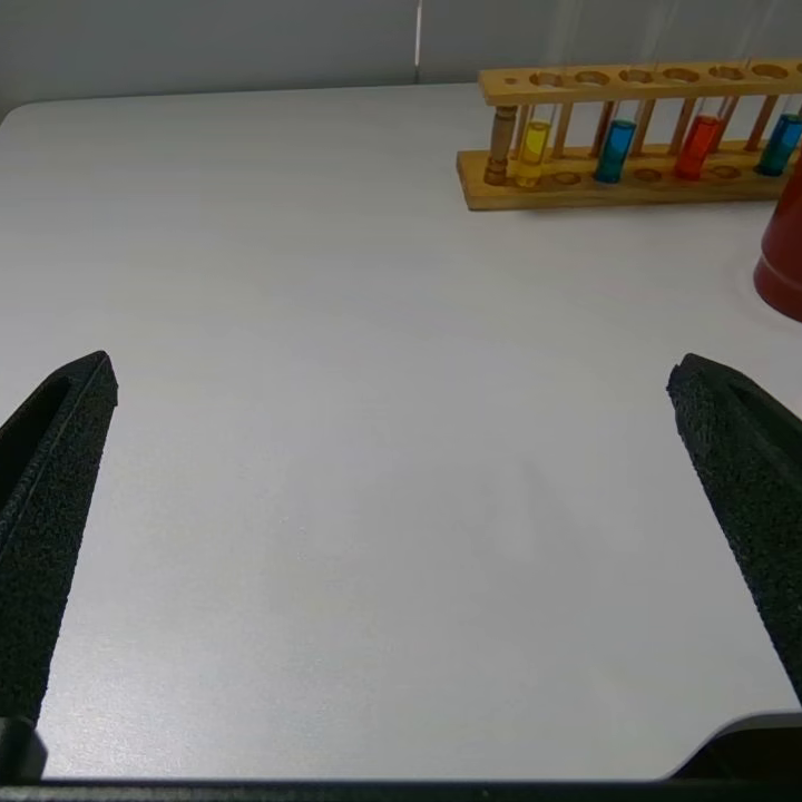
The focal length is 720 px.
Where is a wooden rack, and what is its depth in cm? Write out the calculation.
Pixel: (517, 90)
Opposite edges: (752, 65), (758, 198)
Span in the image = √((758 − 752)² + (198 − 65)²) = 133 px
Actual span ≈ 9.1 cm
Depth = focal length × actual span ÷ span in the image = 720 × 9.1 ÷ 133 = 49.3 cm
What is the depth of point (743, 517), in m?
0.104
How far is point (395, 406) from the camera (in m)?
0.389
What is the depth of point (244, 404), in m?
0.392
